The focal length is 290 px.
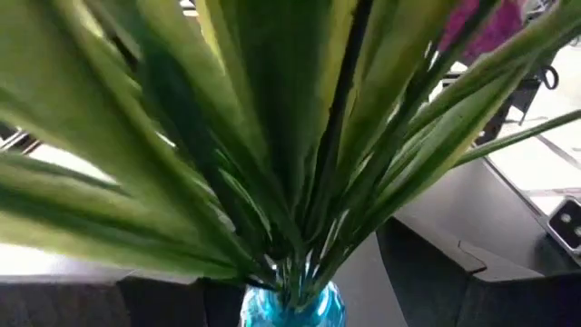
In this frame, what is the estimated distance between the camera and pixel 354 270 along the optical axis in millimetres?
297

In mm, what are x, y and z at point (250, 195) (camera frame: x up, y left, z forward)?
(-8, 11, 75)

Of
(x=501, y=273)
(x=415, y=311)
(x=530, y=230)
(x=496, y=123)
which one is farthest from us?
(x=496, y=123)

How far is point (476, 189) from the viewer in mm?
397

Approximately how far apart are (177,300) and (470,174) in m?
0.467

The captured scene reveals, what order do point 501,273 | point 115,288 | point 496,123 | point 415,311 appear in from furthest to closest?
point 496,123 > point 415,311 > point 501,273 > point 115,288

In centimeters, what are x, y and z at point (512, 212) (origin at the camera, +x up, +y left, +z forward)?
(-5.7, -27.3, 36.1)

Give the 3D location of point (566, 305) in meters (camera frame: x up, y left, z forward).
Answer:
(-0.019, -0.037, 0.040)

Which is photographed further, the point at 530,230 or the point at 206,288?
the point at 530,230

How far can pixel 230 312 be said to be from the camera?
0.242 ft

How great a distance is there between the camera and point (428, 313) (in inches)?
2.84

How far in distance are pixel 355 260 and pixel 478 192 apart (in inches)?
8.42

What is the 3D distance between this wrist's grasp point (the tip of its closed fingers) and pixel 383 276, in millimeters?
220

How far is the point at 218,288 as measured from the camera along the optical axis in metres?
0.065

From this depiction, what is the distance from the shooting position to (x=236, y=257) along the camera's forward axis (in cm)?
7.4

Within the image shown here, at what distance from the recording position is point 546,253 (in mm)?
311

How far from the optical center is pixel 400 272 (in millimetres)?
85

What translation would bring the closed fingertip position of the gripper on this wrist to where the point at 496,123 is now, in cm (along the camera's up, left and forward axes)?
(12.2, -48.0, 59.1)

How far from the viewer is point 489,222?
34.8 cm

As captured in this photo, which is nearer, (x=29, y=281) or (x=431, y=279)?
(x=29, y=281)

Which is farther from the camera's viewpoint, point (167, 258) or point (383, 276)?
point (383, 276)

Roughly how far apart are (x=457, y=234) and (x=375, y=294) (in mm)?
132

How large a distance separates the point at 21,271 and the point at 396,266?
38.3 centimetres

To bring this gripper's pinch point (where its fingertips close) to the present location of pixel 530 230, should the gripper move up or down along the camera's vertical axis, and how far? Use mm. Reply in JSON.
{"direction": "down", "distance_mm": 56}

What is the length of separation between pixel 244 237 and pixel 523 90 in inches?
32.47

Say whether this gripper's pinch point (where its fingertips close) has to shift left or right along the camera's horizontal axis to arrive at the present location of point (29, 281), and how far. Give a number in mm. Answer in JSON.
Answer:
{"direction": "left", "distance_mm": 41}
